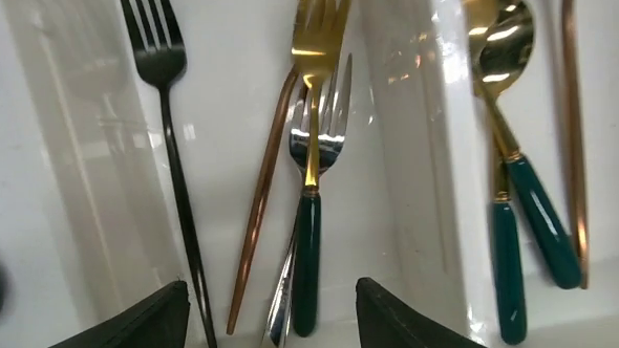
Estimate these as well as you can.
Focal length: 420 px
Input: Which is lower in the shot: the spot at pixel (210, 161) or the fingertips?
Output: The fingertips.
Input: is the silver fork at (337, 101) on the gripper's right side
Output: Yes.
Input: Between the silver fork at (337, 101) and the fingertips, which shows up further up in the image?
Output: The silver fork at (337, 101).
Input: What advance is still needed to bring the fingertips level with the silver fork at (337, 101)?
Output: Approximately 110 millimeters.
